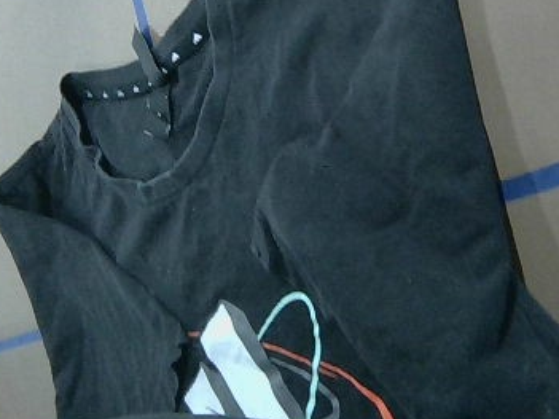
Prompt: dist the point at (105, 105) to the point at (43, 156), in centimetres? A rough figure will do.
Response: 10 centimetres.

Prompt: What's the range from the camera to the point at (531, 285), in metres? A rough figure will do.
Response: 0.32 metres.

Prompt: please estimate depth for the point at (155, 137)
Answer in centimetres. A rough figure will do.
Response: 50 centimetres.

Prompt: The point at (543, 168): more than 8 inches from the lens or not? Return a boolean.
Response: True

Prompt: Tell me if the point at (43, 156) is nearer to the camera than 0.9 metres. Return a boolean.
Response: True

